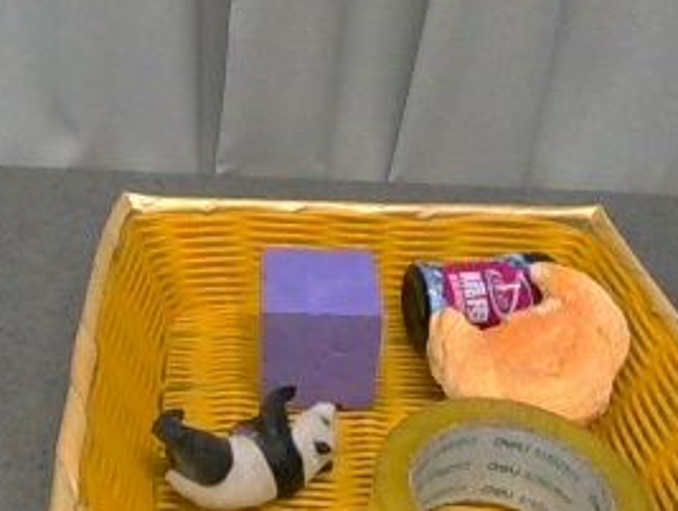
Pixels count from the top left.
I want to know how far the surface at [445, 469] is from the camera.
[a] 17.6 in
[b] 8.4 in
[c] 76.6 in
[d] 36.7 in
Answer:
[a] 17.6 in
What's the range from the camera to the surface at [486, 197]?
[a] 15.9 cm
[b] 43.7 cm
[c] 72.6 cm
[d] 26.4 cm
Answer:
[c] 72.6 cm
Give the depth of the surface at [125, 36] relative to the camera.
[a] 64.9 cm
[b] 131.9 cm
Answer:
[a] 64.9 cm
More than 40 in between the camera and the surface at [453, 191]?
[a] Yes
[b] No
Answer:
[b] No
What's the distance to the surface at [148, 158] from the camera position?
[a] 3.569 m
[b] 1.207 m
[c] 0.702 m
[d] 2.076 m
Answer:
[c] 0.702 m
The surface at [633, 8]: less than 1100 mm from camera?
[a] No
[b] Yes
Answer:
[b] Yes
